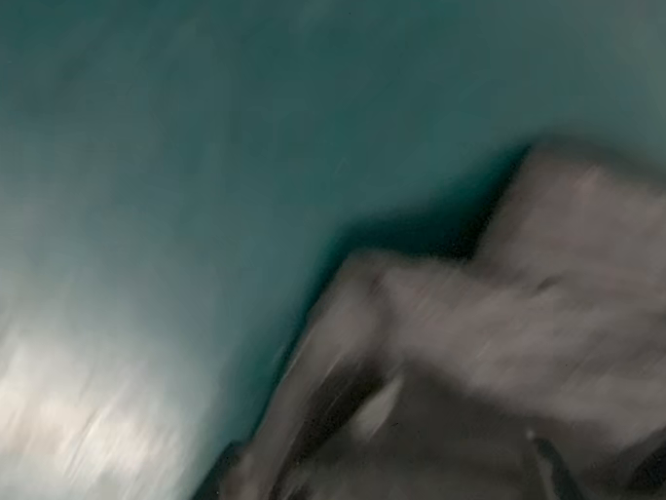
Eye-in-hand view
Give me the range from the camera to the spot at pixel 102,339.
175 millimetres
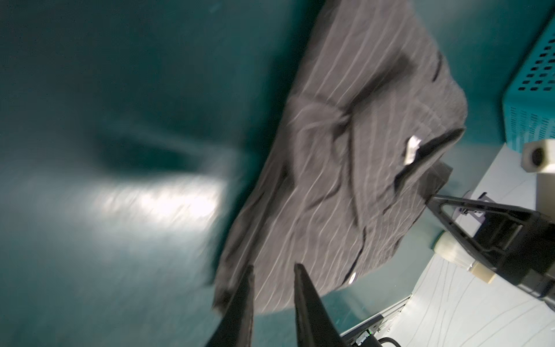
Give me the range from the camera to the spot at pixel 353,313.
381 millimetres
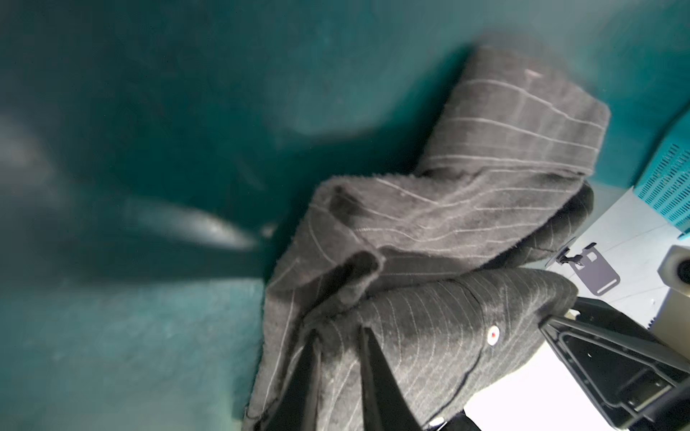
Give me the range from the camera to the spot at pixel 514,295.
170 millimetres
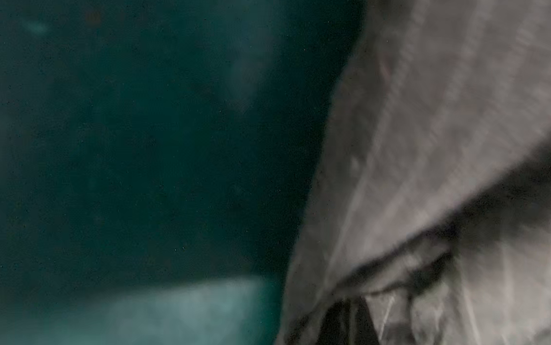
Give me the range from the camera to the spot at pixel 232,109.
65 millimetres
